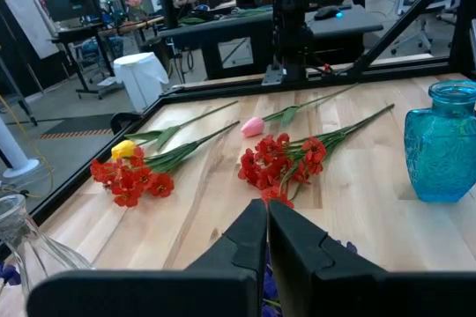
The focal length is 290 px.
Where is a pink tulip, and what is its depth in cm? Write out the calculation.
Position in the image: (252, 128)
Opposite edges: (242, 132), (264, 121)
Apparent span = √((264 − 242)² + (132 − 121)²) = 25 px
True span ≈ 4.5 cm
Depth = focal length × true span ÷ apparent span = 290 × 4.5 ÷ 25 = 52.2 cm
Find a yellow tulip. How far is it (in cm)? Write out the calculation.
Position in the image: (119, 149)
Opposite edges: (111, 153), (136, 145)
Apparent span = √((136 − 111)² + (153 − 145)²) = 26 px
True span ≈ 4.7 cm
Depth = focal length × true span ÷ apparent span = 290 × 4.7 ÷ 26 = 52.4 cm
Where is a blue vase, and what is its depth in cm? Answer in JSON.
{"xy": [450, 140], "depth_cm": 27.4}
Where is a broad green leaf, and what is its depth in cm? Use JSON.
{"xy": [170, 131], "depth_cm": 61.3}
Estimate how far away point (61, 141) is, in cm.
300.4
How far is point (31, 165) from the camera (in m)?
2.60
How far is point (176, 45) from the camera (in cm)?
109.1
